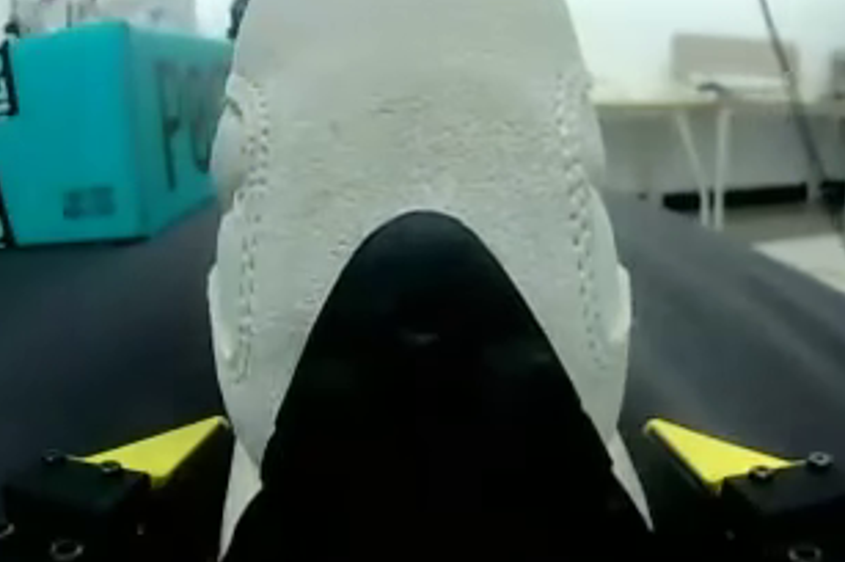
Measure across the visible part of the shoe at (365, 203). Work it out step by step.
True size ≈ 6.6 cm
Edge pixels: (221, 214), (597, 188)
Size in pixels = sqrt((597 - 221)^2 + (214 - 188)^2) = 377 px
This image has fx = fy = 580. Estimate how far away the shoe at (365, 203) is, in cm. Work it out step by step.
Distance from the camera = focal length * true size / size in pixels = 580 * 6.6 / 377 = 10.2 cm
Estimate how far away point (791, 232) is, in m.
2.93
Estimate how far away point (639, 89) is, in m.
3.08
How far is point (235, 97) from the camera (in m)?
0.10
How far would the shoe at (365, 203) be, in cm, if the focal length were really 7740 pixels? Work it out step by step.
Distance from the camera = focal length * true size / size in pixels = 7740 * 6.6 / 377 = 135.5 cm
